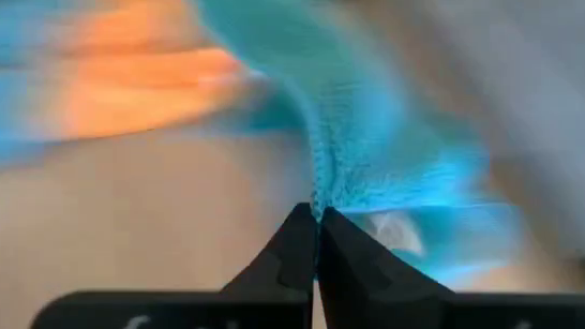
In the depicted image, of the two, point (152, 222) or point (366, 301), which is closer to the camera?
point (366, 301)

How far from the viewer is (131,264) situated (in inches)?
14.38

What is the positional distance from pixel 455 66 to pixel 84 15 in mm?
523

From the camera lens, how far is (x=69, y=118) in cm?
41.9

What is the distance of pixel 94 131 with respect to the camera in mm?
422

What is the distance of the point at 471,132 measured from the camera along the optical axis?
1.400 ft

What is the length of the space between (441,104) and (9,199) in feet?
1.768

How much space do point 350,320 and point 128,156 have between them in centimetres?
40.9

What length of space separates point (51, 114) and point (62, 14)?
18.1cm

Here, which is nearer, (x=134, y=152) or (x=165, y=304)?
(x=165, y=304)

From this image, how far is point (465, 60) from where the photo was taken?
1.503ft

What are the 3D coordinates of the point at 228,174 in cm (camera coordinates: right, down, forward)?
(-7.5, 1.1, 40.4)

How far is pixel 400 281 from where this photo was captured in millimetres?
63

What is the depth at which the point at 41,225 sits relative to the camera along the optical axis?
385 millimetres

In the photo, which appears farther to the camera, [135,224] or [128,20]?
[128,20]

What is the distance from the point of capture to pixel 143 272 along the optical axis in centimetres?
36.1

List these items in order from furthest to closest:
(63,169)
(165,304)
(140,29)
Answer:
1. (140,29)
2. (63,169)
3. (165,304)

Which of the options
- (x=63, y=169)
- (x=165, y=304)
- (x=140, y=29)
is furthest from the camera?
(x=140, y=29)

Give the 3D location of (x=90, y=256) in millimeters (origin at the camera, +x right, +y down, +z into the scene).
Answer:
(-220, 100, 370)

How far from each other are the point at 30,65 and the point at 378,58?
475 millimetres

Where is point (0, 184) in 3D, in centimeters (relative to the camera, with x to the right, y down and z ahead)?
(-35.5, 2.5, 40.7)

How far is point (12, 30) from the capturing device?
490 millimetres

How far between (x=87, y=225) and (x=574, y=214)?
53.6 cm
